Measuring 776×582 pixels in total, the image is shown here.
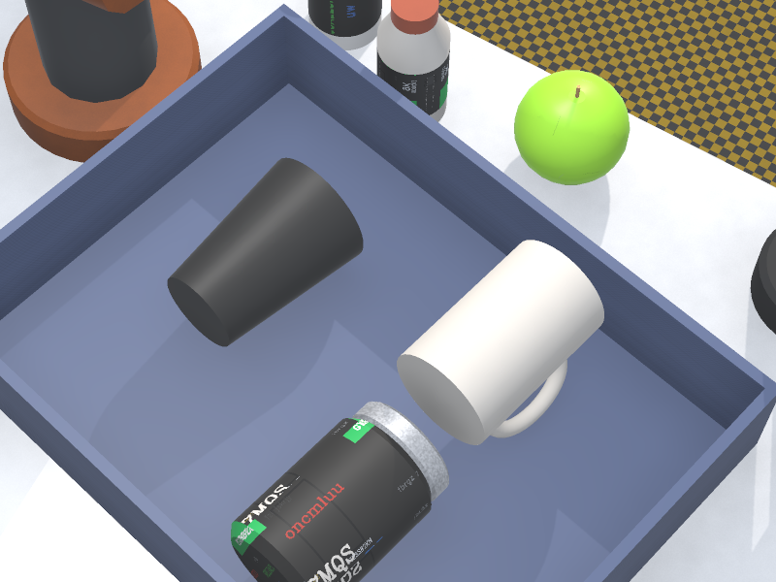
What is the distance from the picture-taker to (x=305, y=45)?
1.101 meters

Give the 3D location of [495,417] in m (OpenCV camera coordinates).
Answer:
(0.060, 0.071, 0.953)

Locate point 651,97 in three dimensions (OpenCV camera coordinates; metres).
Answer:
(0.303, -0.223, 1.965)

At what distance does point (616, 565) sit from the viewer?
2.993ft

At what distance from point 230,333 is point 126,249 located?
0.120 metres

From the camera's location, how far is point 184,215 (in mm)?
1105

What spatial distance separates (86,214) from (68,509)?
18.6 cm

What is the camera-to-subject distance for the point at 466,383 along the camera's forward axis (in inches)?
36.97

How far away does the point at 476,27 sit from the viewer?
6.607 ft

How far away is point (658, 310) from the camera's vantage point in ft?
3.266

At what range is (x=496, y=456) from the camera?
1.022 m

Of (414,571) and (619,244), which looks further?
(619,244)

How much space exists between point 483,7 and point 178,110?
101.5 centimetres

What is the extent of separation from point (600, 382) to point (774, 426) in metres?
0.108

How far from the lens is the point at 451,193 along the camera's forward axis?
1090mm

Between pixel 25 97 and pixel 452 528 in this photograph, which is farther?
pixel 25 97

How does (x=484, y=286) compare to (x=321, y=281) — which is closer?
(x=484, y=286)
